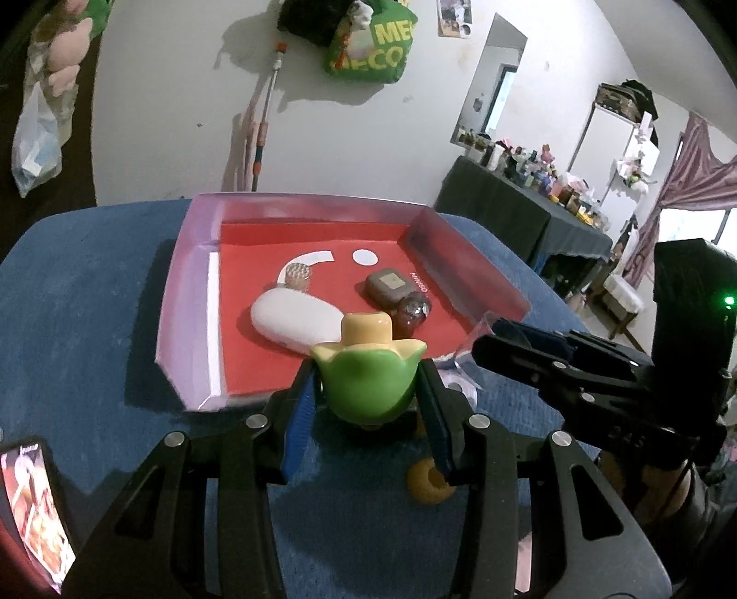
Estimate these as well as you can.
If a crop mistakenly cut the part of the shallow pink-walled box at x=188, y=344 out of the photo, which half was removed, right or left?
left
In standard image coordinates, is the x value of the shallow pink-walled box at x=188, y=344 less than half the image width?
yes
